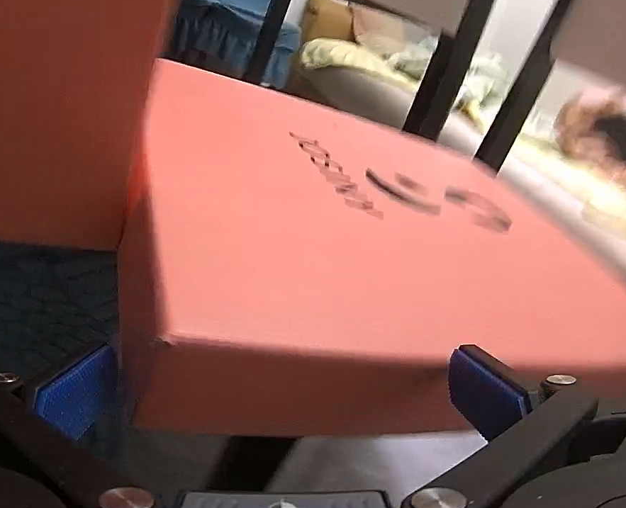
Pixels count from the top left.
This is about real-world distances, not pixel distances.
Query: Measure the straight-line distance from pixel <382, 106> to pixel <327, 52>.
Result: 52.3cm
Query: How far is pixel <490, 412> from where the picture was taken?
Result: 11.5cm
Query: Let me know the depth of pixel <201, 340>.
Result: 12.3cm
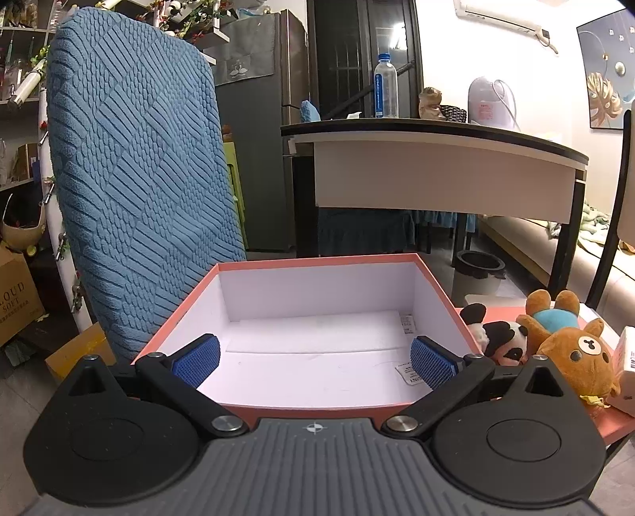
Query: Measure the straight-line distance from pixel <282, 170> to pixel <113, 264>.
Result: 164.9cm
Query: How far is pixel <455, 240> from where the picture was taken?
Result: 164.8cm
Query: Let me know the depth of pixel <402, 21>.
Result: 178.8cm
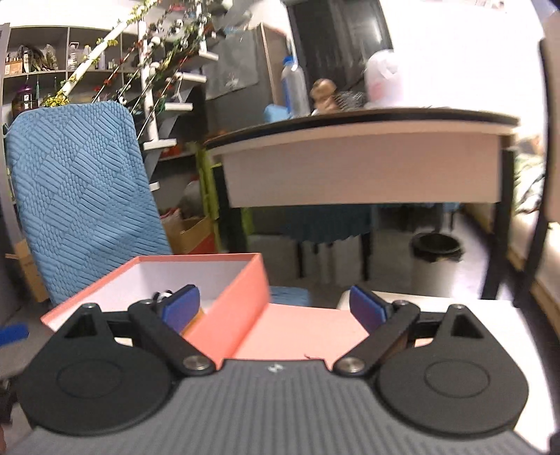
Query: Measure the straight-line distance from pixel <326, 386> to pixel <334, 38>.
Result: 259.8cm
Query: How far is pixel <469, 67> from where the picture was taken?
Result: 139.8cm
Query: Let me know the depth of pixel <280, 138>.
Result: 46.4cm
